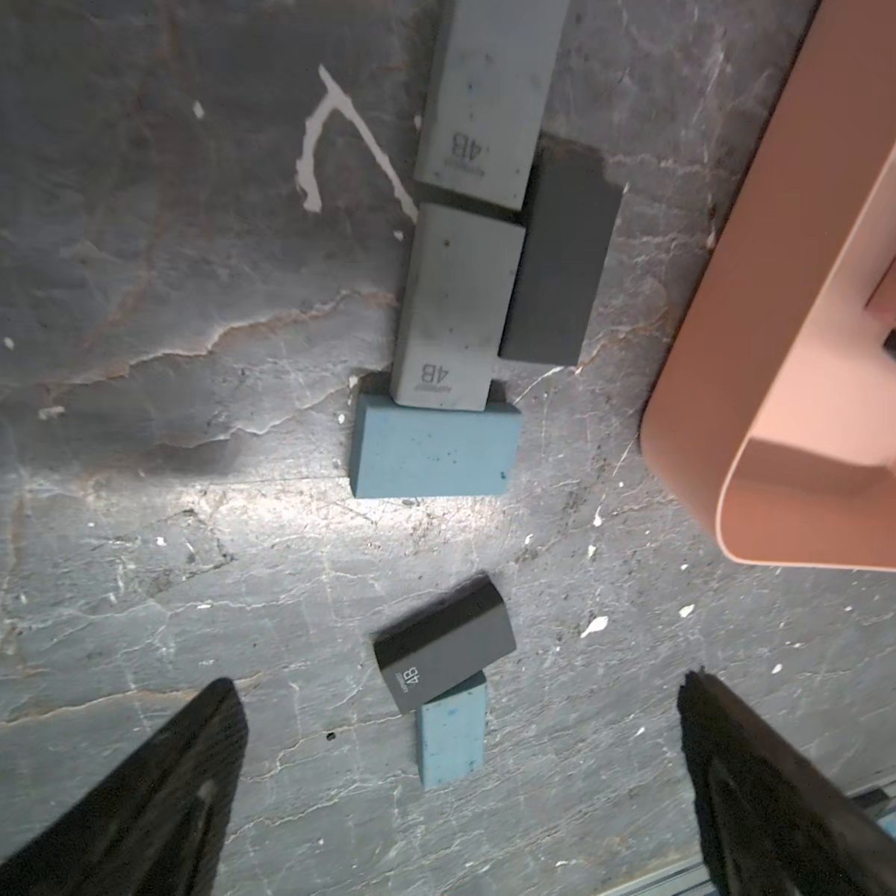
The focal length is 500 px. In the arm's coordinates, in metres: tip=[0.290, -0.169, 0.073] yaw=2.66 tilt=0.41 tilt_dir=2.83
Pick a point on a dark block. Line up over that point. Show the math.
Dark block: pixel (564, 254)
Where the gripper would land: (381, 534)
Offset right in the picture ≈ 0.047 m
Offset up in the picture ≈ 0.072 m
Picture right, in the arm's axes = (cos(yaw), sin(yaw)) = (cos(2.66), sin(2.66)) = (-0.886, 0.463)
Picture up, in the arm's axes = (-sin(yaw), cos(yaw)) = (-0.463, -0.886)
Move = offset right * picture right + offset up * picture up = 0.047 * (-0.886, 0.463) + 0.072 * (-0.463, -0.886) = (-0.075, -0.042) m
New position = tip + move = (0.290, -0.169) + (-0.075, -0.042) = (0.215, -0.211) m
Length of the move = sqrt((-0.075)^2 + (-0.042)^2) = 0.086 m
Lined up before the move (within 0.02 m)? 0.086 >= 0.02, so no
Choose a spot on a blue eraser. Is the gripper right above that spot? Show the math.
Blue eraser: pixel (435, 448)
Where the gripper would land: (381, 534)
Offset right in the picture ≈ 0.013 m
Offset up in the picture ≈ 0.028 m
Picture right, in the arm's axes = (cos(yaw), sin(yaw)) = (cos(2.66), sin(2.66)) = (-0.886, 0.463)
Picture up, in the arm's axes = (-sin(yaw), cos(yaw)) = (-0.463, -0.886)
Move = offset right * picture right + offset up * picture up = 0.013 * (-0.886, 0.463) + 0.028 * (-0.463, -0.886) = (-0.024, -0.019) m
New position = tip + move = (0.290, -0.169) + (-0.024, -0.019) = (0.266, -0.188) m
Length of the move = sqrt((-0.024)^2 + (-0.019)^2) = 0.031 m
Lined up (within 0.02 m)? 0.031 >= 0.02, so no
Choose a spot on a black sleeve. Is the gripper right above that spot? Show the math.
Black sleeve: pixel (445, 656)
Where the gripper would land: (381, 534)
Offset right in the picture ≈ 0.016 m
Offset up in the picture ≈ -0.044 m
Picture right, in the arm's axes = (cos(yaw), sin(yaw)) = (cos(2.66), sin(2.66)) = (-0.886, 0.463)
Picture up, in the arm's axes = (-sin(yaw), cos(yaw)) = (-0.463, -0.886)
Move = offset right * picture right + offset up * picture up = 0.016 * (-0.886, 0.463) + (-0.044) * (-0.463, -0.886) = (0.006, 0.046) m
New position = tip + move = (0.290, -0.169) + (0.006, 0.046) = (0.296, -0.123) m
Length of the move = sqrt(0.006^2 + 0.046^2) = 0.046 m
Lined up (within 0.02 m)? 0.046 >= 0.02, so no
